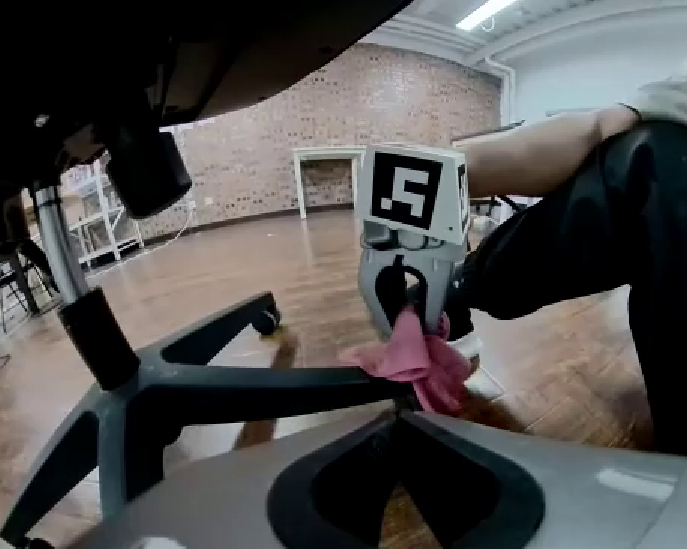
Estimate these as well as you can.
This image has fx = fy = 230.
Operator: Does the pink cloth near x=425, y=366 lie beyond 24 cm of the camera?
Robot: no
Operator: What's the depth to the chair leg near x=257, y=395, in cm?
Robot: 17.8 cm
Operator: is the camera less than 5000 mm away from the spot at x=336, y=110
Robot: yes
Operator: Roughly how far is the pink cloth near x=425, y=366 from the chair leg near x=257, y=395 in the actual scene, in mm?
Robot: 148 mm
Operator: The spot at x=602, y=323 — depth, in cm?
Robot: 34.6 cm
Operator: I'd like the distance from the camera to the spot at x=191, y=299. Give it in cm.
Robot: 79.6 cm
